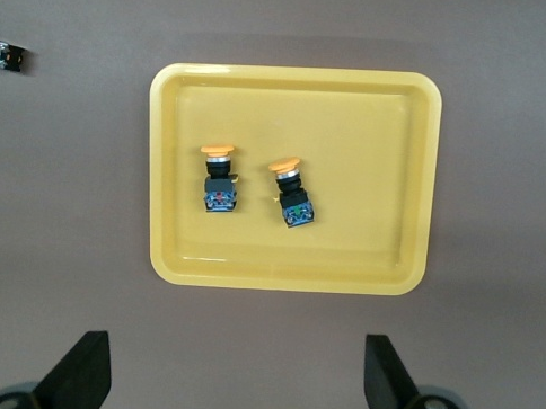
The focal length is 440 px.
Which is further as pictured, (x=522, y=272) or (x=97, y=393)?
(x=522, y=272)

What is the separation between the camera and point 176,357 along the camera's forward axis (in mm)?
591

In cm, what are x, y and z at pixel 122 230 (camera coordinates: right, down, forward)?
(-19.2, 3.3, 55.8)

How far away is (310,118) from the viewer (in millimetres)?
522

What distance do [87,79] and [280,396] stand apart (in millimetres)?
479

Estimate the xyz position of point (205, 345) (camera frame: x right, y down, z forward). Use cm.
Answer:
(-8.9, 18.7, 58.6)

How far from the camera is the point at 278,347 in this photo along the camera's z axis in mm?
583

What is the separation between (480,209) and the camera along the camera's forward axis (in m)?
0.537

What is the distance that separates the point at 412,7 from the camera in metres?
0.492

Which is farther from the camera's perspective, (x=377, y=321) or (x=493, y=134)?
(x=377, y=321)

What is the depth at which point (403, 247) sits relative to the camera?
0.543 m

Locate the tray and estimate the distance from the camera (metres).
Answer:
(381, 140), 0.524 metres

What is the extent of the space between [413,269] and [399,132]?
16.6 centimetres

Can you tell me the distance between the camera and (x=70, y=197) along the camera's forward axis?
0.551 m

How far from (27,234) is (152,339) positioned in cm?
21.3

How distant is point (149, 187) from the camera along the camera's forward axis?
21.46 inches

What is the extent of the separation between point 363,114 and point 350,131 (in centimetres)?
2.5

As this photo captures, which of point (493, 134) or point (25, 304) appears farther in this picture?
point (25, 304)
